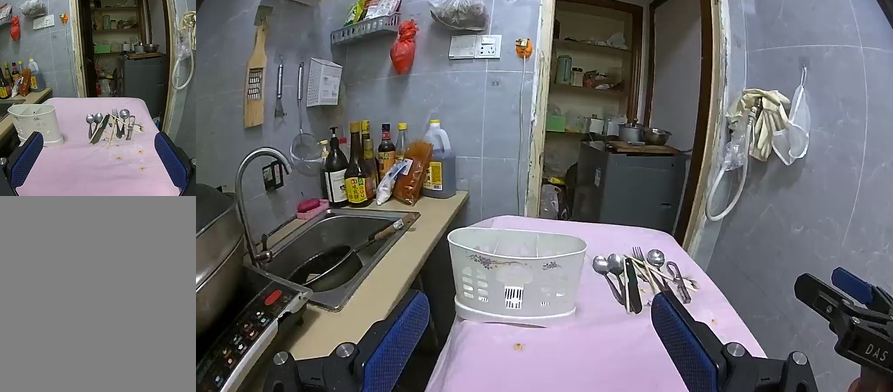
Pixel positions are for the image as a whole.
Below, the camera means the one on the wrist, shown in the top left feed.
For the open doorway located at column 118, row 36 versus the pink cloth located at column 96, row 175, the deeper object is the open doorway.
Between the spot at column 91, row 66 and the white plastic utensil holder located at column 37, row 122, the nearer to the camera turns out to be the white plastic utensil holder located at column 37, row 122.
In the depth comparison of the spot at column 94, row 39 and the spot at column 84, row 54, the closer one is the spot at column 84, row 54.
Along the camera's viewing axis, the spot at column 178, row 138 is 1005 mm out.
The spot at column 195, row 155 has a depth from the camera of 694 mm.
